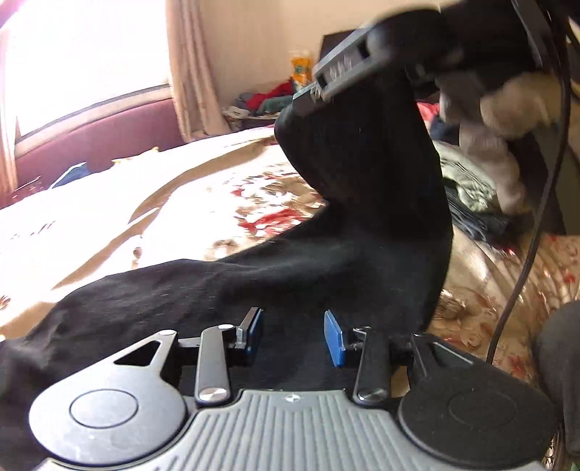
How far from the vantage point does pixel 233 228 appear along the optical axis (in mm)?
358

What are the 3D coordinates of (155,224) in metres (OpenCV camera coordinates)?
(-0.224, -0.044, 0.408)

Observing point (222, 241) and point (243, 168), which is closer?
point (222, 241)

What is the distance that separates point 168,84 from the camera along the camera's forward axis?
64.96 inches

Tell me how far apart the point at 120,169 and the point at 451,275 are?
1035mm

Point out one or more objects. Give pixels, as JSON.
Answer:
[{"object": "black pants", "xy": [326, 261]}]

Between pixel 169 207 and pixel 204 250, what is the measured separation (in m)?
0.199

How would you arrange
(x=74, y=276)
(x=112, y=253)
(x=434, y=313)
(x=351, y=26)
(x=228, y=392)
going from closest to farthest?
(x=228, y=392) < (x=434, y=313) < (x=74, y=276) < (x=112, y=253) < (x=351, y=26)

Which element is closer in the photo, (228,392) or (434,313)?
(228,392)

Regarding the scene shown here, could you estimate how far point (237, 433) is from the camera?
4.6 cm

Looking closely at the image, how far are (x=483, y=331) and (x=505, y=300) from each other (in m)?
0.062

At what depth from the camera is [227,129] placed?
184.9 centimetres

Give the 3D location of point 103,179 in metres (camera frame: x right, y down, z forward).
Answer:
(-0.629, -0.242, 0.728)

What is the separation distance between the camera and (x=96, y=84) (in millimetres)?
1427

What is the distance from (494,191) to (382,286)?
233mm

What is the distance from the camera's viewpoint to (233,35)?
160.1 cm

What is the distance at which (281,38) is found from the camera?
156.6 cm

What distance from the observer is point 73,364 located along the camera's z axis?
0.147 meters
